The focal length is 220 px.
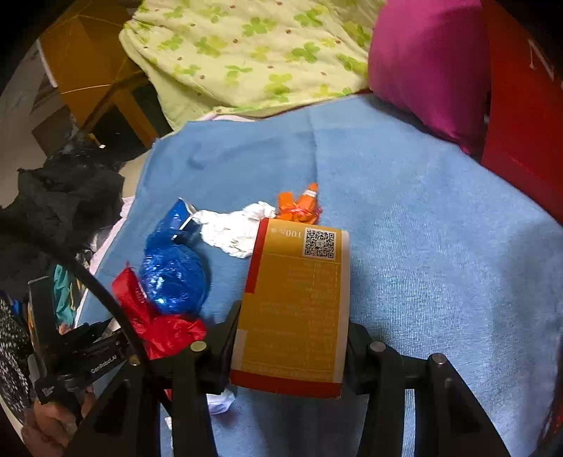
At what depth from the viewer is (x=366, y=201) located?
0.188 meters

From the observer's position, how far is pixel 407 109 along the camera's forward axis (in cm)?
26.4

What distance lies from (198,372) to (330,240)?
83 mm

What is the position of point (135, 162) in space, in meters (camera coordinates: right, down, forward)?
(-0.600, -0.336, 0.655)

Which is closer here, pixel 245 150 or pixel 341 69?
pixel 245 150

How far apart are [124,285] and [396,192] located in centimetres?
26.9

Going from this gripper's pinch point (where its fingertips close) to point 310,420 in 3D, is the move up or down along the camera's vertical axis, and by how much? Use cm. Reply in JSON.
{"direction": "down", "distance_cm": 6.9}

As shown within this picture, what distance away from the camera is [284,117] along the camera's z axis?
1.474 feet

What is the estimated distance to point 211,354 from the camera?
73 millimetres

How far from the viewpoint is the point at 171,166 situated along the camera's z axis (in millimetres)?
477

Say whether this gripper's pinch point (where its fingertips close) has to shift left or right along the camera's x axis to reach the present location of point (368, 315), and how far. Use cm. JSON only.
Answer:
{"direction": "right", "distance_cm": 5.4}

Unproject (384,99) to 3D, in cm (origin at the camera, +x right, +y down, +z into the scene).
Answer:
(20.6, -30.5, 33.0)

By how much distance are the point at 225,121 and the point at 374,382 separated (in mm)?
619

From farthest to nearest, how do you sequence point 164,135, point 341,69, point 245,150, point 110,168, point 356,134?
1. point 164,135
2. point 110,168
3. point 341,69
4. point 245,150
5. point 356,134

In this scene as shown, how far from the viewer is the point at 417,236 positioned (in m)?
0.148

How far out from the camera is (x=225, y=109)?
1.741 feet

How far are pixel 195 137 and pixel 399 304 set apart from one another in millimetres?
571

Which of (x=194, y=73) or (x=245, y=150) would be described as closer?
(x=245, y=150)

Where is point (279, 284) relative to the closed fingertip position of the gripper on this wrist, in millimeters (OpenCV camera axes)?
(-3, -20, -37)

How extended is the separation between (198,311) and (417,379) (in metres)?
0.184

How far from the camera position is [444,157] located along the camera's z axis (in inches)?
7.33

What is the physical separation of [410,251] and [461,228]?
0.057 m

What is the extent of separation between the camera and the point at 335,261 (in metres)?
0.098

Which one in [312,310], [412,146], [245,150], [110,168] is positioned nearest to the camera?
[312,310]

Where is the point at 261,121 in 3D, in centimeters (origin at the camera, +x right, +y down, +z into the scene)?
(-6.4, -33.6, 50.0)

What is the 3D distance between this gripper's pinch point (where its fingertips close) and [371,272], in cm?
6.6

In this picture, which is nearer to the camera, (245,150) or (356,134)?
(356,134)
